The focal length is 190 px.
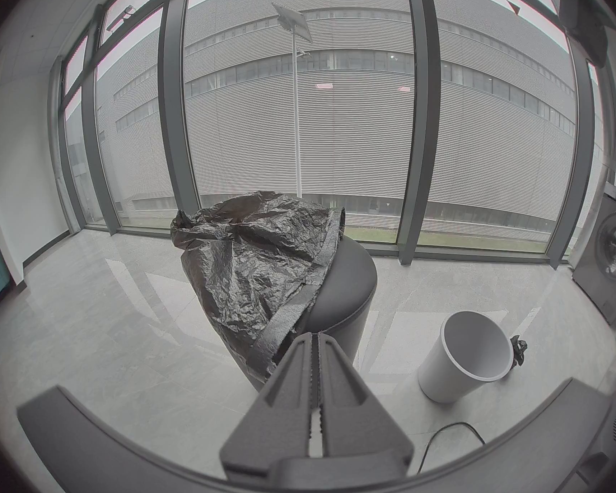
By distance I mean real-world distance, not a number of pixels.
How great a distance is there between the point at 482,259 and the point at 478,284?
0.984ft

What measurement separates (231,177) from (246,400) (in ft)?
3.880

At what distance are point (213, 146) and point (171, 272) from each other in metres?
0.841

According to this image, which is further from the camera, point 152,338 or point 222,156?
point 222,156

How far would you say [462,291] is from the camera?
30.01 inches

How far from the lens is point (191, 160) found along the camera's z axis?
1.074 metres

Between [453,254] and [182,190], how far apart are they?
182.0 cm

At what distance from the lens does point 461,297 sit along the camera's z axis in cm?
73.4

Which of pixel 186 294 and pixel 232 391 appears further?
pixel 186 294

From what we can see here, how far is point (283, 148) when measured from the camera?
0.978 m

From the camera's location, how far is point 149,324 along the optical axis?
0.670 metres

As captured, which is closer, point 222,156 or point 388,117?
point 388,117

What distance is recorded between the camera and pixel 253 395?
478mm

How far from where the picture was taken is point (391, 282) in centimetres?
88.3

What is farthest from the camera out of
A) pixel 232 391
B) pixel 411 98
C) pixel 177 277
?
pixel 177 277

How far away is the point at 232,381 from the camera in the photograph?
512 mm

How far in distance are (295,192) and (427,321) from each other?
972 millimetres

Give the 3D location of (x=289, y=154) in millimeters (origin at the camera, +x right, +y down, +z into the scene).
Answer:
(-108, -529, 993)

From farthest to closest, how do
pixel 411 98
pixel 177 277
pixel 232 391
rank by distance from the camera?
pixel 177 277
pixel 411 98
pixel 232 391

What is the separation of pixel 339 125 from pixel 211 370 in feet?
4.047

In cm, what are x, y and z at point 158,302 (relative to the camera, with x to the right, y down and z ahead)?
(-77.2, 29.6, 78.5)

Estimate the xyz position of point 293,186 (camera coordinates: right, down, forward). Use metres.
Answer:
(-0.089, -0.362, 1.096)

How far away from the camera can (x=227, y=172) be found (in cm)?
111.2
